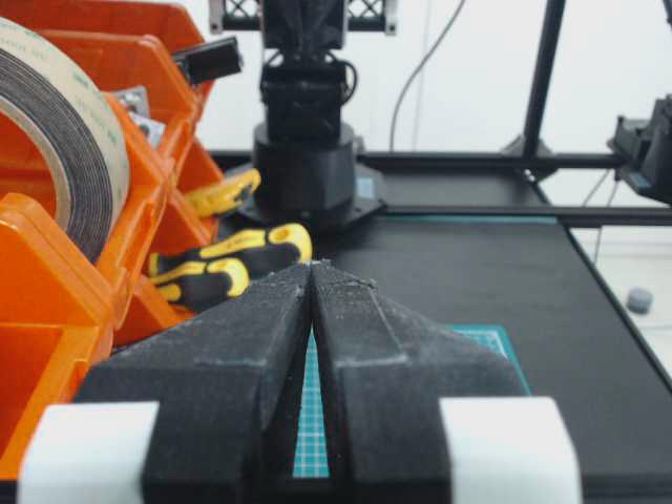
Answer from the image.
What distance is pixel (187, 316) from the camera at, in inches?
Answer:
About 14.4 inches.
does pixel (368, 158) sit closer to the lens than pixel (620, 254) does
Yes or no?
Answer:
Yes.
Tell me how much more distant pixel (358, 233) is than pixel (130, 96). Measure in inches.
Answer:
About 16.3 inches.
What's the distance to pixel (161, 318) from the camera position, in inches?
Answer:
About 13.2 inches.
